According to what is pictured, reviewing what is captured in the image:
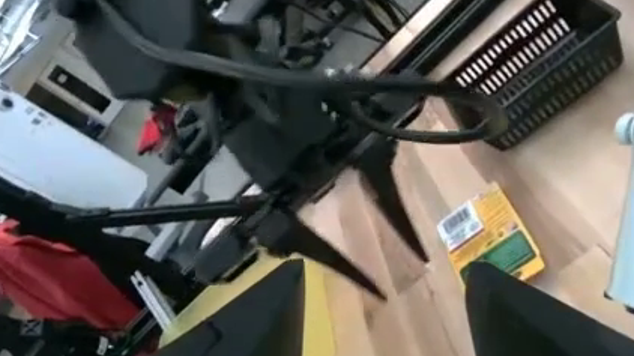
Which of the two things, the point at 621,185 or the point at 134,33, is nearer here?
the point at 134,33

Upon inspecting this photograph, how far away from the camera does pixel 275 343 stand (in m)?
0.077

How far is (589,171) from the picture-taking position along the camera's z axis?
1.258 feet

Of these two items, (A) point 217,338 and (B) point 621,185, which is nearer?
(A) point 217,338

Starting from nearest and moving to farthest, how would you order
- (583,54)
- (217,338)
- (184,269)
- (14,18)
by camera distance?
(217,338)
(583,54)
(184,269)
(14,18)

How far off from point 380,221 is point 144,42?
375mm

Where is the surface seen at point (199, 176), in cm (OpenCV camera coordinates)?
(-28.5, -0.3, 119.7)

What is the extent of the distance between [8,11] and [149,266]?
4873 millimetres

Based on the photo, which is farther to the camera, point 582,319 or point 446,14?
point 446,14

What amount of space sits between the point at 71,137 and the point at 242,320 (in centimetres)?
477.0

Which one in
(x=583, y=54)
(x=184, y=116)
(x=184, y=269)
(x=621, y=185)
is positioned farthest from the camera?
(x=184, y=116)

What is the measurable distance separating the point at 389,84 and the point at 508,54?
0.278m

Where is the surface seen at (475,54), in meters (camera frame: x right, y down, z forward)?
(0.168, -0.130, 0.512)

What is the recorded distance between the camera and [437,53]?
660 mm

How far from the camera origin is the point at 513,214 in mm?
405

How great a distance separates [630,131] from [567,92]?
196mm

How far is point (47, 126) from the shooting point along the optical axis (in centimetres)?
427.0

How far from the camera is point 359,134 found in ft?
0.997

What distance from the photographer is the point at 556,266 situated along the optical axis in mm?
359

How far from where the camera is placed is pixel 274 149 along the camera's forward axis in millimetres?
297

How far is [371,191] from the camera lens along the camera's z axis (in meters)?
0.302

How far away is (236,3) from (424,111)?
0.866m

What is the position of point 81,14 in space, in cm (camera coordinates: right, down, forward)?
(-11.8, -8.2, 25.2)
